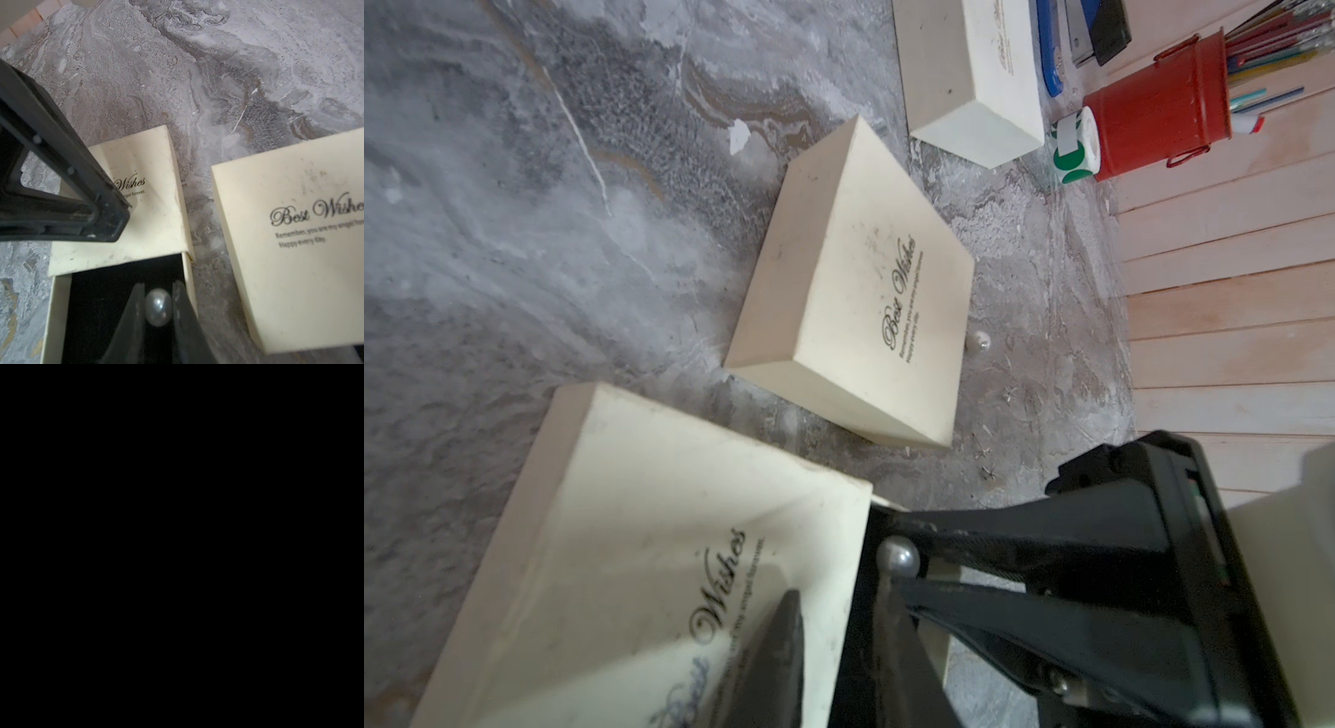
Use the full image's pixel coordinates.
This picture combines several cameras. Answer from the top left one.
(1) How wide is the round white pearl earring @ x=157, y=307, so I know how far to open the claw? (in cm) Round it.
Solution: 1 cm
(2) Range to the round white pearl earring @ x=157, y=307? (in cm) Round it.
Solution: 8 cm
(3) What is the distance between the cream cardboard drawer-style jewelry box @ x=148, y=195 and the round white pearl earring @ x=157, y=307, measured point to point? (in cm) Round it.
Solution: 5 cm
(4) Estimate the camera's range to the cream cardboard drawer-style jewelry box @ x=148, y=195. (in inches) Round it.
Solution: 5 in
